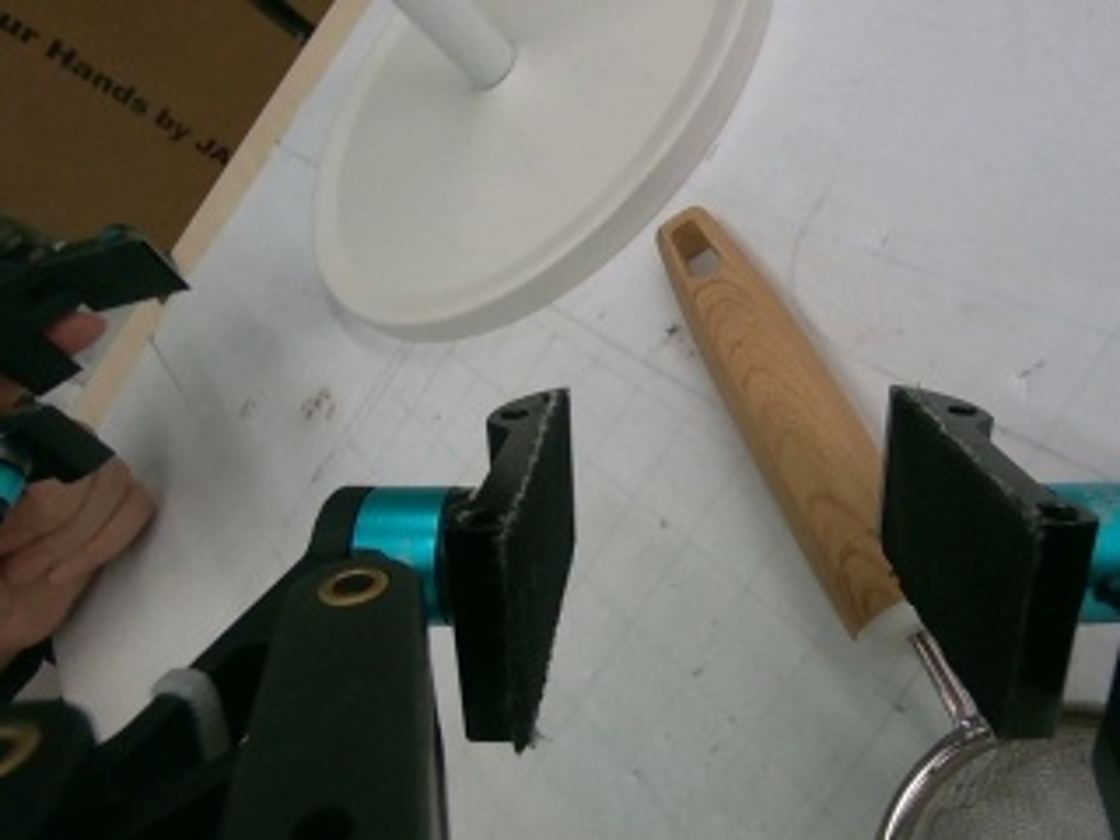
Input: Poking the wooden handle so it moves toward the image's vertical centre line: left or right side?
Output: Right
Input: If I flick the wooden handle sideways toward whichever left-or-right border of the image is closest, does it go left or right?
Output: Right
